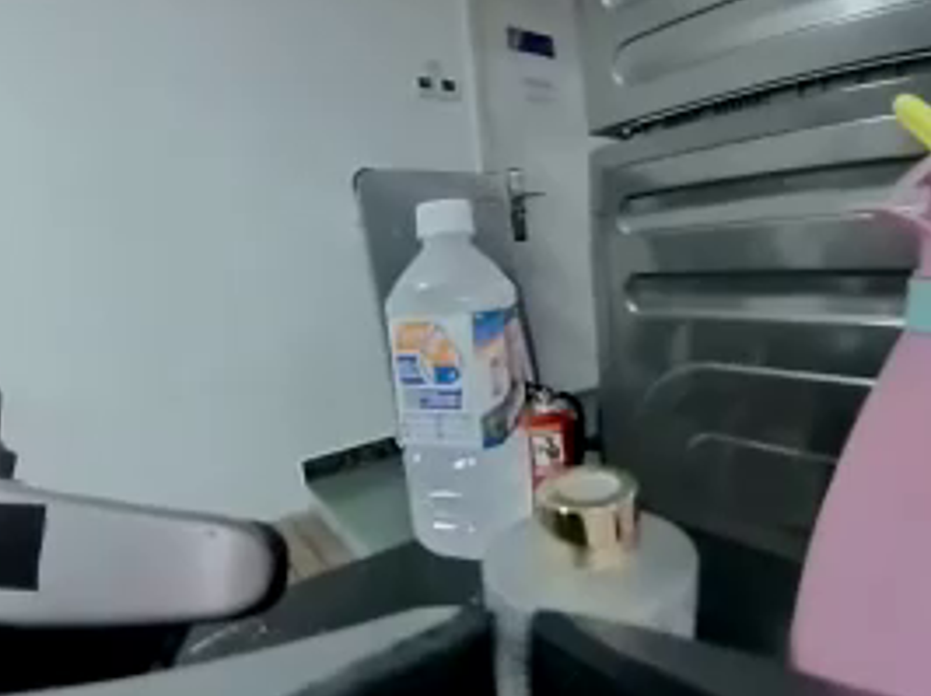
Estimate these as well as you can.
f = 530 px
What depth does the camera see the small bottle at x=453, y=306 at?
About 26.4 cm
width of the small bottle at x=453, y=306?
About 6.8 cm
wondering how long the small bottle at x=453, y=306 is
About 20.0 cm
